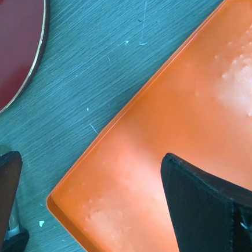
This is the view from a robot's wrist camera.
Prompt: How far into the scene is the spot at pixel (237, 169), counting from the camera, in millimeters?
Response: It's about 275 mm away.

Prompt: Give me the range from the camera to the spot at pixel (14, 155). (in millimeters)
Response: Around 133 mm.

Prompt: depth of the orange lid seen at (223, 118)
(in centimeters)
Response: The orange lid seen at (223, 118) sits about 27.0 cm away.

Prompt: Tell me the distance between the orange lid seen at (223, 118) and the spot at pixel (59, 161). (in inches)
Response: 7.7 in

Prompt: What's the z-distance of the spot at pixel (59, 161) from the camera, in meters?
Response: That's 0.312 m.

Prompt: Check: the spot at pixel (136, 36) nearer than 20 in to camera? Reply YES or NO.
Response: YES

